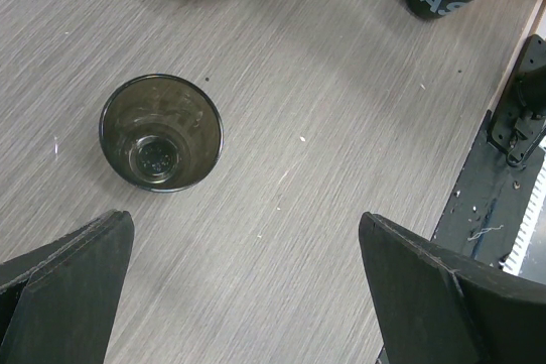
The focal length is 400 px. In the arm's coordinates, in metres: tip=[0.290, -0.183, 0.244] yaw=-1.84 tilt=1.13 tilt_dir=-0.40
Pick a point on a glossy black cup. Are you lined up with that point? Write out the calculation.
Glossy black cup: pixel (159, 128)
Where the gripper would land if it went straight down: (178, 246)
Gap right in the image ≈ -0.024 m
Gap up in the image ≈ 0.109 m
Image right, in the arm's axes = (cos(yaw), sin(yaw)) = (cos(-1.84), sin(-1.84)) = (-0.266, -0.964)
Image up, in the arm's axes = (-sin(yaw), cos(yaw)) = (0.964, -0.266)
Move = gap right × image right + gap up × image up = -0.024 × (-0.266, -0.964) + 0.109 × (0.964, -0.266) = (0.111, -0.006) m
Goal = tip + move = (0.290, -0.183) + (0.111, -0.006) = (0.401, -0.189) m
Distance to move = √(0.111² + (-0.006)²) = 0.111 m
Lined up (within 0.02 m)? 0.111 ≥ 0.02, so no
